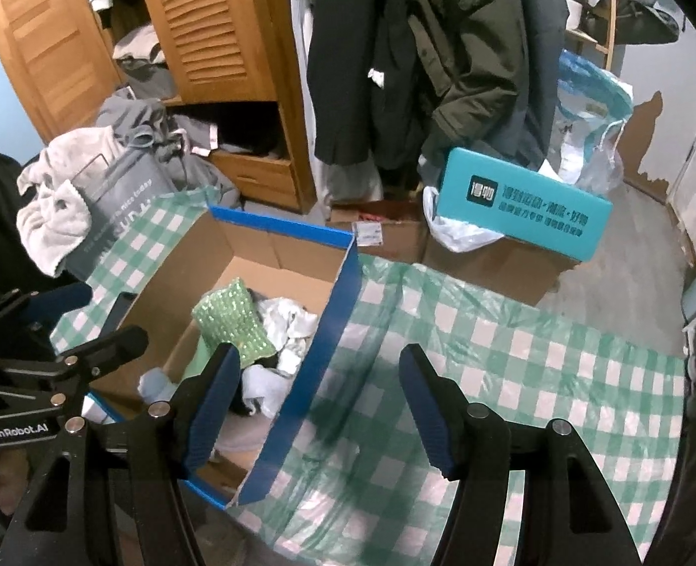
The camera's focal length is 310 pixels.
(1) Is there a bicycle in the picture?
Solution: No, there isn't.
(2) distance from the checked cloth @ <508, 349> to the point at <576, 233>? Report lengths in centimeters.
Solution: 30.1 cm
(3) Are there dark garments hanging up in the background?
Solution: Yes, several dark garments are hanging at the back of the room.
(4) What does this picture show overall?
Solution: A cluttered room seen from above, with black robot grippers over a table that holds an open cardboard box of crumpled fabric items.
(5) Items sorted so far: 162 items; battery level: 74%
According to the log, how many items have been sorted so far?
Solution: So far, 162 items have been sorted.
